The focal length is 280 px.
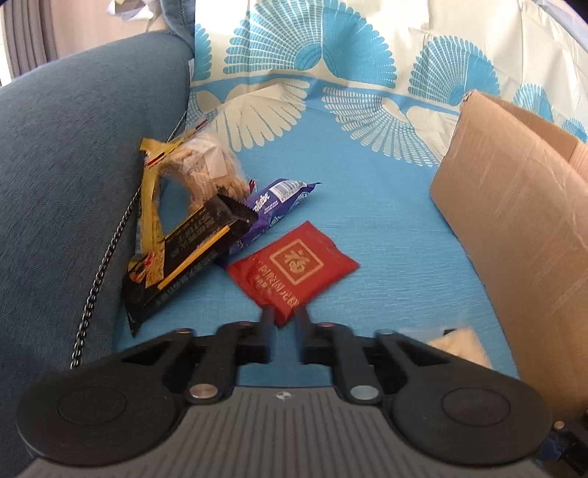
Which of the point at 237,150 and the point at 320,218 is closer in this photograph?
the point at 320,218

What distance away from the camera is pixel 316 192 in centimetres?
25.9

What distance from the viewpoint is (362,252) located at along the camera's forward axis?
21.4 cm

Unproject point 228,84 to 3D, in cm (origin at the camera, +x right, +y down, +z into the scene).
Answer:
(-8.0, -22.4, 32.7)

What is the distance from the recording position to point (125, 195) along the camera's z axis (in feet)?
0.60

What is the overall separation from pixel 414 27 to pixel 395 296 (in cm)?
45.7

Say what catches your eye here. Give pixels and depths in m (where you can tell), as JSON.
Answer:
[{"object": "clear yellow-trimmed bag", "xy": [199, 169]}, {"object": "blue-grey cushion", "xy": [74, 166], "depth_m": 0.117}, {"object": "red snack packet", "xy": [292, 266], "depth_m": 0.189}, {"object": "purple packet", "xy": [272, 206], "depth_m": 0.216}, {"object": "black-and-yellow bar", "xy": [184, 254], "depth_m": 0.166}, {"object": "box", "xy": [515, 228], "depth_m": 0.153}]

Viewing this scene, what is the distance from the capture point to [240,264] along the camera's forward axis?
194 millimetres

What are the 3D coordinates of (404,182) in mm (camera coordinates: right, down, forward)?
(135, -71, 285)

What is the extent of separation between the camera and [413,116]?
37.6 centimetres

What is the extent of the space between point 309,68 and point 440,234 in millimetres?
276

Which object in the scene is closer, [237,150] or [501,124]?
[501,124]

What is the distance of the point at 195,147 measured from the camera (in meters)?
0.20

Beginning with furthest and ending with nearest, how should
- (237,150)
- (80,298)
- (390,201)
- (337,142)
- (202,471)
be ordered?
(337,142) → (237,150) → (390,201) → (80,298) → (202,471)

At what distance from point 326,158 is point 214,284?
0.629ft

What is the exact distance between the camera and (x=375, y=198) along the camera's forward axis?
26.1 centimetres

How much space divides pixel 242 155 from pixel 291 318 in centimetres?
19.1

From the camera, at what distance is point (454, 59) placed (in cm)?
34.5
